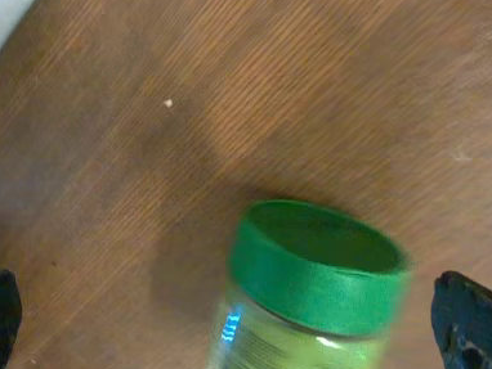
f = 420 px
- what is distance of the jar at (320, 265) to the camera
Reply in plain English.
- Estimated at 6.0 in.
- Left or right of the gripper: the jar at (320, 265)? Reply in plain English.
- Right!
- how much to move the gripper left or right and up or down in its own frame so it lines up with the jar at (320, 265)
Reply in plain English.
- Shift 1.4 in to the right and 1.4 in down.
